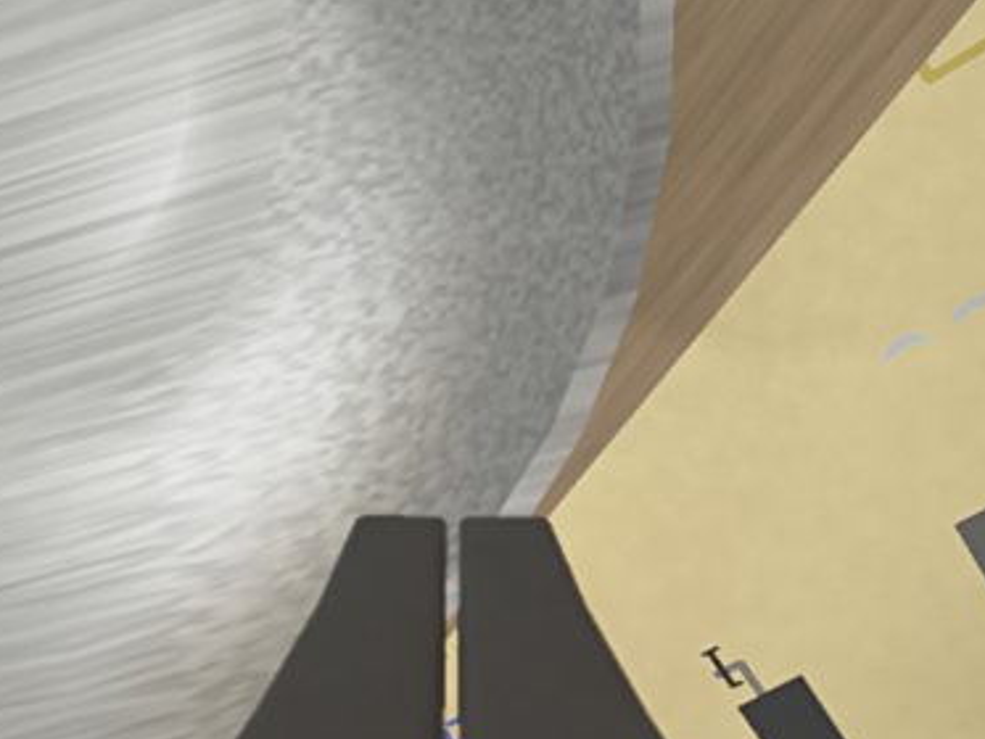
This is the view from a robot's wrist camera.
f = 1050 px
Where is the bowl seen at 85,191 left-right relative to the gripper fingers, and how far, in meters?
Close to 0.047 meters left.
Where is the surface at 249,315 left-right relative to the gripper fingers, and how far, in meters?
Close to 0.026 meters left.
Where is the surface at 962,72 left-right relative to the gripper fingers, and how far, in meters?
Close to 0.064 meters right.
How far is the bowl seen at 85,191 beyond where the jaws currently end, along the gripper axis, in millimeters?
63 millimeters.
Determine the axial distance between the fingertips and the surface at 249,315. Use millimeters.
The surface at 249,315: 59 millimeters.
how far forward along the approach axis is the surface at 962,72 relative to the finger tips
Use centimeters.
About 6.5 centimeters, forward only.
